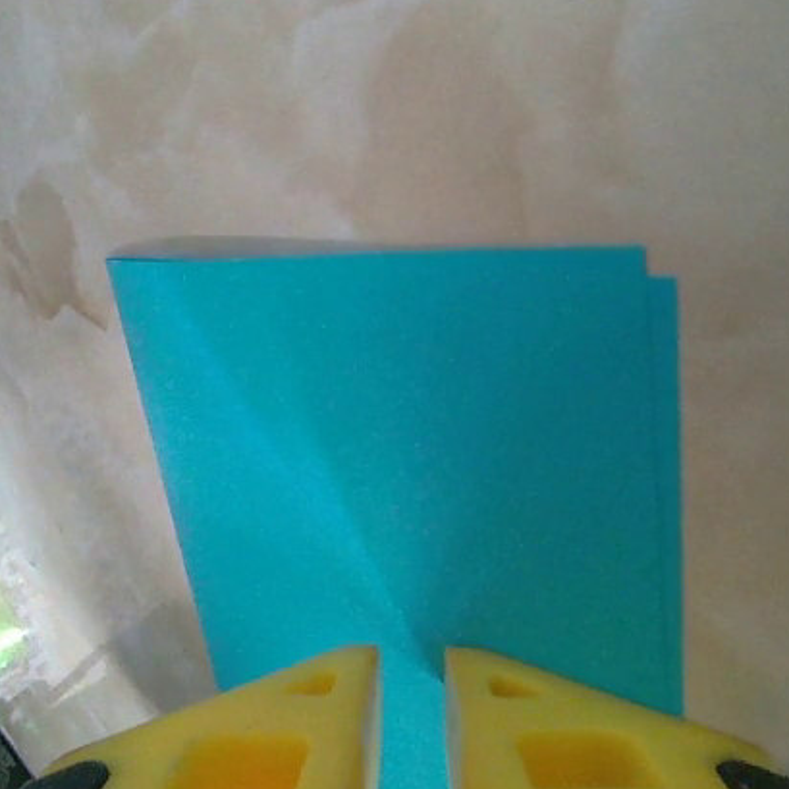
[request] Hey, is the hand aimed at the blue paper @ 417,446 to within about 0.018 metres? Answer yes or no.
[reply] no
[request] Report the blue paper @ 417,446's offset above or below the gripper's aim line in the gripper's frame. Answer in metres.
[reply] 0.030 metres up
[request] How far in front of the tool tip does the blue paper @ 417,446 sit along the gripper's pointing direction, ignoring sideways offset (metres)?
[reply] roughly 0.006 metres
